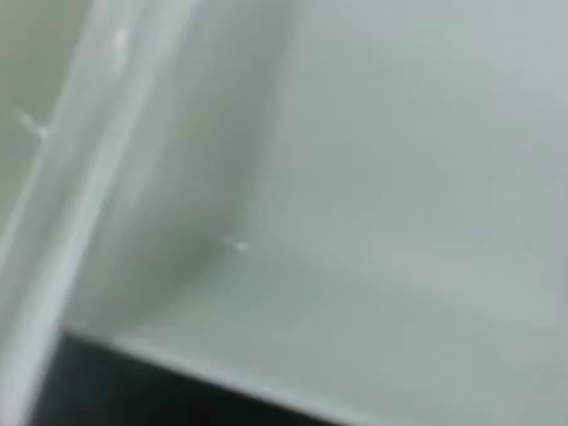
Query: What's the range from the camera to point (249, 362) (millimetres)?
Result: 187
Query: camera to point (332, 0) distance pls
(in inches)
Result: 7.4
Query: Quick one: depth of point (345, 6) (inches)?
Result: 7.4
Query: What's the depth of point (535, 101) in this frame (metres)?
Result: 0.187
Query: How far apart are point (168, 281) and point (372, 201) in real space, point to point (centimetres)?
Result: 3.7
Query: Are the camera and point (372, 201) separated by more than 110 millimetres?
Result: Yes.
